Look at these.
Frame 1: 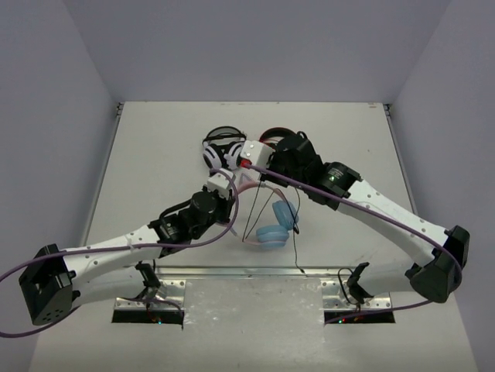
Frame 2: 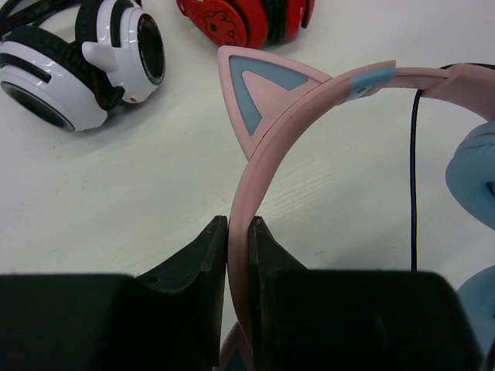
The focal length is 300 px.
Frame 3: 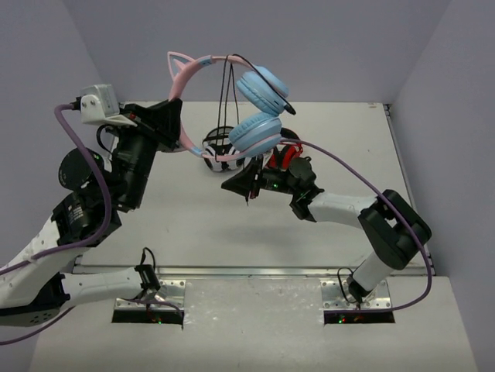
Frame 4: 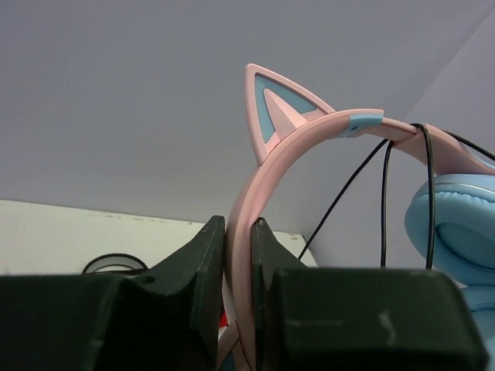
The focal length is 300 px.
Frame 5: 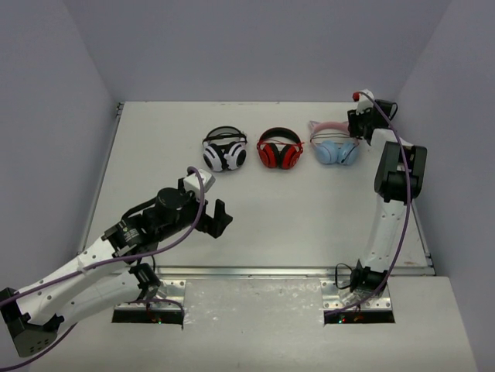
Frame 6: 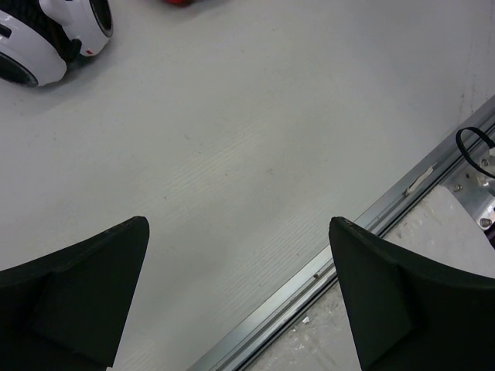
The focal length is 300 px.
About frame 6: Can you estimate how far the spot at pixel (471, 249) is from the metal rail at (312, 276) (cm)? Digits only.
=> 22.6
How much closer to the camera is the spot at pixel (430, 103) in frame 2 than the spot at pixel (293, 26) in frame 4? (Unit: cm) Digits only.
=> 26.7
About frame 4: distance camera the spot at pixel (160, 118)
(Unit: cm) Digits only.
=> 68.1
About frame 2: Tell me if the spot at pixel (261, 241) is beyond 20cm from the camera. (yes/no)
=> no
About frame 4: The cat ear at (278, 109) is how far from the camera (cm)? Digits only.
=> 14.8
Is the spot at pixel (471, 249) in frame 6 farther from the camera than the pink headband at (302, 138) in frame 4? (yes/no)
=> yes
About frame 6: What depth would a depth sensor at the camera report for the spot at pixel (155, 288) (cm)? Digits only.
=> 32.2
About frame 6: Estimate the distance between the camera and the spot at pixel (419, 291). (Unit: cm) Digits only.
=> 7.2
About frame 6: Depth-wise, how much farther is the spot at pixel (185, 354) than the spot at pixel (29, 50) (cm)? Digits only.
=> 4.2
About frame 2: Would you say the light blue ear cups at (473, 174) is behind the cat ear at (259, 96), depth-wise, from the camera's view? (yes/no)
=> yes
